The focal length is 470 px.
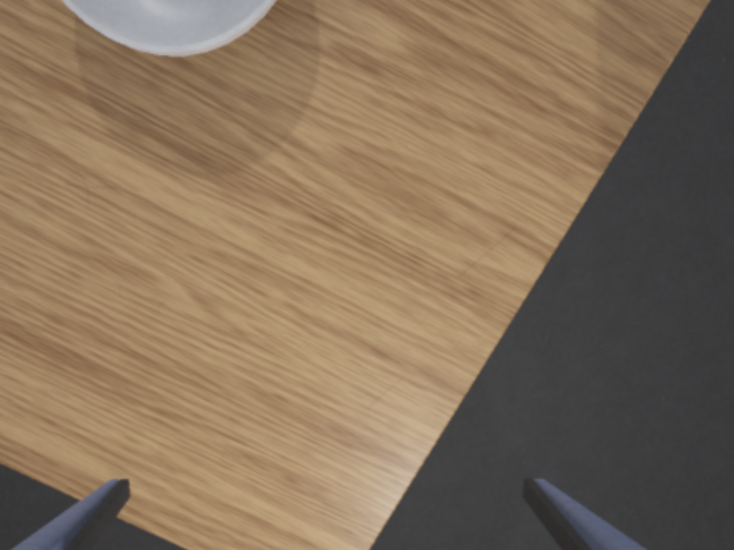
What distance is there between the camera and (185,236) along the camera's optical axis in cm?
31.7

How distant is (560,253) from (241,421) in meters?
0.95

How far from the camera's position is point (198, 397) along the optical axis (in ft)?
1.07

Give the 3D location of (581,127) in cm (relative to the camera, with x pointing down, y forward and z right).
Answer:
(-9.3, 34.1, 13.7)

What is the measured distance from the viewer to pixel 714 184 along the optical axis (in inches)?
44.67

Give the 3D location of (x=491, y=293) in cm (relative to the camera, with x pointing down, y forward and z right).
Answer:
(1.6, 34.3, 8.5)

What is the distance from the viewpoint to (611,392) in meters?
1.15

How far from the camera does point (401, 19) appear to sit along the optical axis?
1.061ft

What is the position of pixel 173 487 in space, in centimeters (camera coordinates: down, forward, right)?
(16.6, 32.9, -15.1)

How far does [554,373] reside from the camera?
1.13 meters

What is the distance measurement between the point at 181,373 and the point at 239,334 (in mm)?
54

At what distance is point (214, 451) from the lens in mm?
330

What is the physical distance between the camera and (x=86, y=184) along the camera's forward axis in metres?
0.31

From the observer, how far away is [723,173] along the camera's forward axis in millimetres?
1135
